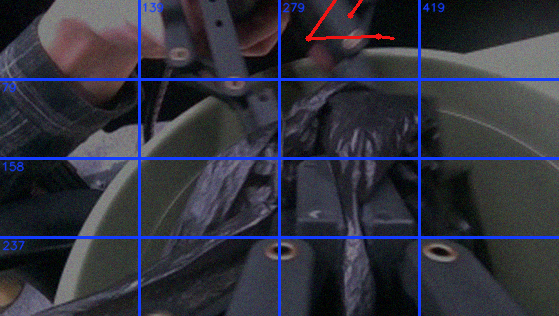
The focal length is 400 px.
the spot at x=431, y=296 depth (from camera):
59 mm
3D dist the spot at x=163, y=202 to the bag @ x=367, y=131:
126 mm
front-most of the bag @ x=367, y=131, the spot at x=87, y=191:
the bag @ x=367, y=131
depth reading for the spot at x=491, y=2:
1142 mm
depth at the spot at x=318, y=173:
99 mm
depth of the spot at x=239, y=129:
223 mm
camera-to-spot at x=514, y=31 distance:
1214 mm
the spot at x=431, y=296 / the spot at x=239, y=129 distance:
174 mm
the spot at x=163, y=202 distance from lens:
198 mm
